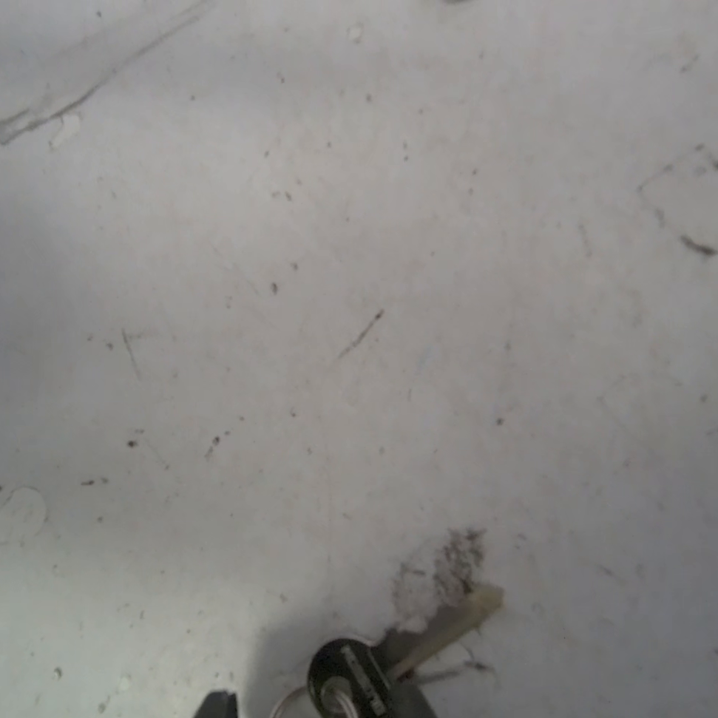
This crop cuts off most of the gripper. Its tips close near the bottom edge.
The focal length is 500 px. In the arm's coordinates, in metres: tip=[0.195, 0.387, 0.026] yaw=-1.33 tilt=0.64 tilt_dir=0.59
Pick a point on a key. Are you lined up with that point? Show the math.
Key: pixel (349, 681)
Where the gripper would land if lowered vertically: (312, 698)
Offset right in the image ≈ 0.008 m
Offset up in the image ≈ 0.003 m
Image right, in the arm's axes = (cos(yaw), sin(yaw)) = (cos(-1.33), sin(-1.33)) = (0.238, -0.971)
Image up, in the arm's axes = (-sin(yaw), cos(yaw)) = (0.971, 0.238)
Move = offset right × image right + offset up × image up = 0.008 × (0.238, -0.971) + 0.003 × (0.971, 0.238) = (0.005, -0.007) m
New position = tip + move = (0.195, 0.387) + (0.005, -0.007) = (0.200, 0.380) m
Distance to move = √(0.005² + (-0.007)²) = 0.009 m
Lined up (within 0.02 m)? 0.009 < 0.02, so yes
